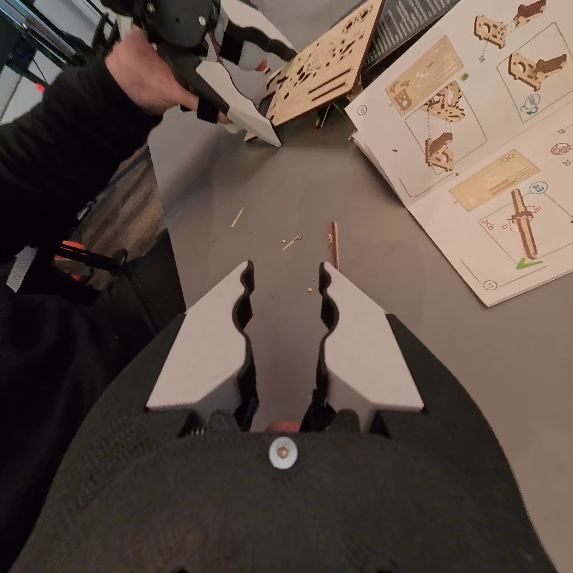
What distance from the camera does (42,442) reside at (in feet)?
0.596

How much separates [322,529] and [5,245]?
498 millimetres

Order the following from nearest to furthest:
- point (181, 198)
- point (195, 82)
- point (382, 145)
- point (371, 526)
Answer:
point (371, 526) → point (382, 145) → point (195, 82) → point (181, 198)

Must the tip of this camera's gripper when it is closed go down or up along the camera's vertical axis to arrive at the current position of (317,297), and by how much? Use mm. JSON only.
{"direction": "down", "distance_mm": 24}

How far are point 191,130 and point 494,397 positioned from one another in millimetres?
519

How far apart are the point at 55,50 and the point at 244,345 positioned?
1963mm

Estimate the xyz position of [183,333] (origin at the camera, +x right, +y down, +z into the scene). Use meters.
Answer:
(-0.036, 0.016, 0.083)

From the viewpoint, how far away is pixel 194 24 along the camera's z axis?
0.724 feet

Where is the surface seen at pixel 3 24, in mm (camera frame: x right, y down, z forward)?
(-2463, -2276, 2092)

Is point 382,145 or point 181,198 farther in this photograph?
point 181,198

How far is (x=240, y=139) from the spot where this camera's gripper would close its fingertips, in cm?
26.5

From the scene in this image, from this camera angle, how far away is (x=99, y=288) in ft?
7.130

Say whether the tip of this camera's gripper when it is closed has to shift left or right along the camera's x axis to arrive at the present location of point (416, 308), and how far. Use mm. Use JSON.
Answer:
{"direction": "right", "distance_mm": 89}

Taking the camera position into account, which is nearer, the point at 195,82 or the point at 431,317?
the point at 431,317

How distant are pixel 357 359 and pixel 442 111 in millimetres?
183

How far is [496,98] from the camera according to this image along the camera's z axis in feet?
0.498

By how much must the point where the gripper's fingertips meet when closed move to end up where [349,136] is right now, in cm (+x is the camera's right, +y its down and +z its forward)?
(6.0, -13.1, 8.1)

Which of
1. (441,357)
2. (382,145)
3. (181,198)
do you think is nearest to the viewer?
(441,357)

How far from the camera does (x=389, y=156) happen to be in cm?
17.6

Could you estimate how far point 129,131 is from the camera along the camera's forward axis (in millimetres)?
302

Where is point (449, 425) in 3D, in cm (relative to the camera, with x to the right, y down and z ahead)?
(4.0, 3.4, 5.8)

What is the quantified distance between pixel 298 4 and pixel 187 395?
0.510m

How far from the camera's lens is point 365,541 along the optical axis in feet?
0.128

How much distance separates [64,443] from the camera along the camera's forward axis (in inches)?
7.57

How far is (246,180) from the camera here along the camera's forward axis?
0.301 m

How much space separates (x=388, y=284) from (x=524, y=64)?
0.151 m

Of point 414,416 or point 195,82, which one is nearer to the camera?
point 414,416
